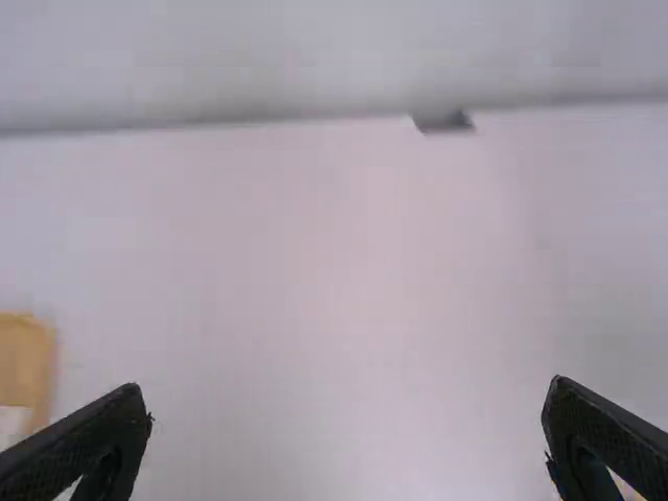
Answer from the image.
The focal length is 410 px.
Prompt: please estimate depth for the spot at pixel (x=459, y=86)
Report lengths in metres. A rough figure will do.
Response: 0.44 m

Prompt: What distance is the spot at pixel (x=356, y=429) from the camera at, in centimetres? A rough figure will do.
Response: 27 cm

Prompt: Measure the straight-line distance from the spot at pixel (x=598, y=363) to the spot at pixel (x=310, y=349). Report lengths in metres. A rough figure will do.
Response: 0.23 m

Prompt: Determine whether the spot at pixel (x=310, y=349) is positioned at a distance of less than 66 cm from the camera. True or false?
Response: true

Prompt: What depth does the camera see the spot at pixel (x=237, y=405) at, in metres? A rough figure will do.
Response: 0.27 m

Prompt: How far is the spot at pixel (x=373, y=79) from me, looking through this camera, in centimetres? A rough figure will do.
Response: 42 cm

